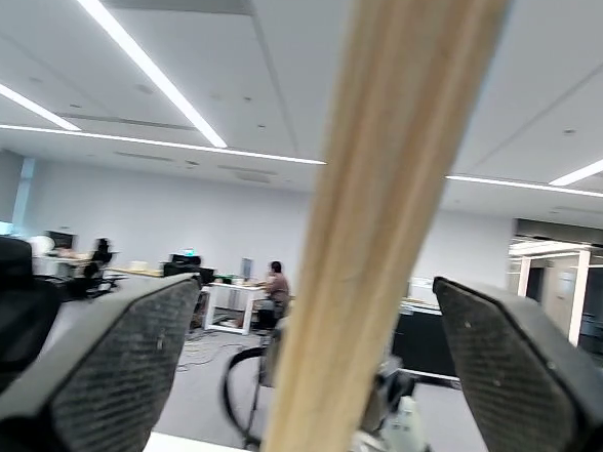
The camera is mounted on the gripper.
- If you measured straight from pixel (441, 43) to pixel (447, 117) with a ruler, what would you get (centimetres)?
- It comes to 2.1 cm.
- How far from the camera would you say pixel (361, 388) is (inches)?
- The depth is 4.2 in.
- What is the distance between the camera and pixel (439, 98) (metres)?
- About 0.101 m.
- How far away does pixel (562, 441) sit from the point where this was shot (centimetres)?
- 4.2 cm.
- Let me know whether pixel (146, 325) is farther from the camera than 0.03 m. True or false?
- True.
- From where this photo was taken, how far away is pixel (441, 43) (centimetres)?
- The camera is 9.9 cm from pixel (441, 43).
